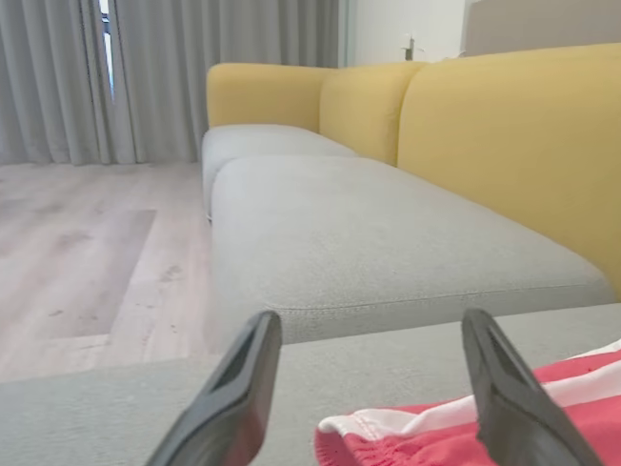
depth of point x=35, y=171:
3.09 meters
point x=60, y=2 observed depth:
3.13 meters
depth gap point x=235, y=64 vs point x=521, y=89:
1.76 meters
